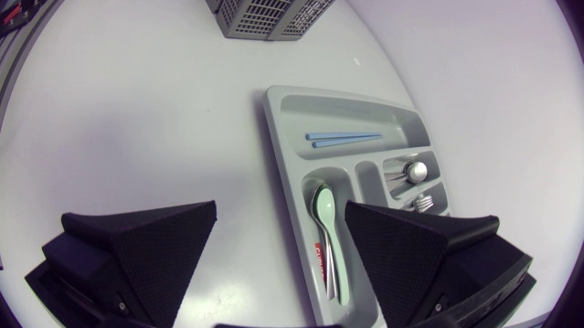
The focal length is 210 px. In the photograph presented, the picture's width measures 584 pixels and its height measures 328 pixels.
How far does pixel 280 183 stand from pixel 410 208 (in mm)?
254

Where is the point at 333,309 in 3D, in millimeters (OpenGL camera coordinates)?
(47, -162, -187)

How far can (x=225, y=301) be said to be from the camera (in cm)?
14.0

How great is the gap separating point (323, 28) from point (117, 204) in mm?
489

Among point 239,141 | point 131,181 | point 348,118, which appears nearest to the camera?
point 131,181

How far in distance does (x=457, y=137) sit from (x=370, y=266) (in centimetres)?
61.1

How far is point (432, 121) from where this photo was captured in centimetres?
52.7

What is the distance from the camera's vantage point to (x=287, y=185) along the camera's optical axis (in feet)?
0.574

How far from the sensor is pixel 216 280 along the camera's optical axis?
143mm

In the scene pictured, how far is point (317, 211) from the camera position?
0.665ft

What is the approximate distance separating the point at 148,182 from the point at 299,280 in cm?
16.3

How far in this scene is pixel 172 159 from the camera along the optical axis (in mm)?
155

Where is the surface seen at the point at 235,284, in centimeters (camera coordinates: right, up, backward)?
(-4.6, -10.3, -15.0)

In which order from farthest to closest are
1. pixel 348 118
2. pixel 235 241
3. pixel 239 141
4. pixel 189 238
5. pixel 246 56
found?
pixel 348 118 → pixel 246 56 → pixel 239 141 → pixel 235 241 → pixel 189 238

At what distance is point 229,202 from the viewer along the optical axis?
17.3 centimetres

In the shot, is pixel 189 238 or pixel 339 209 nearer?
pixel 189 238

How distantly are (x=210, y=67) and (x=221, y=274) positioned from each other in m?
0.212

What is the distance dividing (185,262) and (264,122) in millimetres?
174

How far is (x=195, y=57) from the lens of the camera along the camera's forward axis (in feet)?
0.645

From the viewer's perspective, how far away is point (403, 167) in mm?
358

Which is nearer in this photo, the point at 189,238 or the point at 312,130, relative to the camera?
the point at 189,238

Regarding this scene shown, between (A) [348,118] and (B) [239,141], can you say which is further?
(A) [348,118]

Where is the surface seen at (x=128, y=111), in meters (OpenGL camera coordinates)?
(-0.147, 0.045, -0.141)
